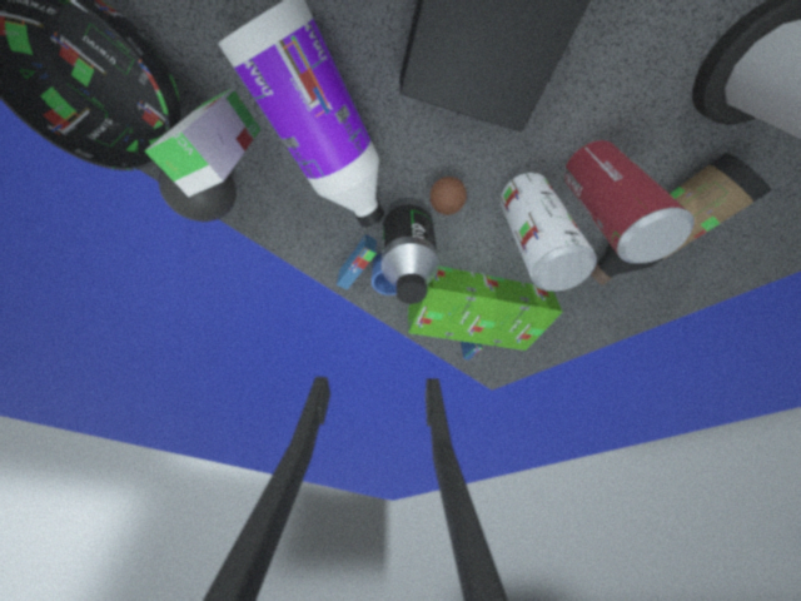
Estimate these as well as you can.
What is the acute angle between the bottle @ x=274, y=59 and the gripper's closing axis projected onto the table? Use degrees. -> Around 67 degrees.
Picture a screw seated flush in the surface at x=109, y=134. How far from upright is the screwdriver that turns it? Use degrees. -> Around 61 degrees.
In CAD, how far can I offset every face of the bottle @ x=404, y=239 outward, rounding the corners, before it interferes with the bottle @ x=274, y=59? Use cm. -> Around 1.1 centimeters.
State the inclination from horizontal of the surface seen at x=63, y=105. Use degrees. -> Around 63 degrees.
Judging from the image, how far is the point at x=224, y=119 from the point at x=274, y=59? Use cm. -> Around 7.7 centimeters.
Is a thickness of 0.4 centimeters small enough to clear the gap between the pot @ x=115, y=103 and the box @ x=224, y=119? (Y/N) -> Y.
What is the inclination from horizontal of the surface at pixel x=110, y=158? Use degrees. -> Around 85 degrees.
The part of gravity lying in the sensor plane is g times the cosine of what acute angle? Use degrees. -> Around 43 degrees.
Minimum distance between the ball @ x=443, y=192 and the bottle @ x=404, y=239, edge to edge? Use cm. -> Around 1.0 centimeters.
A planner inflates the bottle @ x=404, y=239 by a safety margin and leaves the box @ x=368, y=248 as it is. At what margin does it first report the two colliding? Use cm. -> Around 1.9 centimeters.
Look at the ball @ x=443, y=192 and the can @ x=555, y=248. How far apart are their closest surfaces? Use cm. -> Around 4.3 centimeters.
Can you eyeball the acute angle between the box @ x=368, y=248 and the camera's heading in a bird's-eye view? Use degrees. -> Around 35 degrees.
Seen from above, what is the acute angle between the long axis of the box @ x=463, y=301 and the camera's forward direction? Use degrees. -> Around 75 degrees.
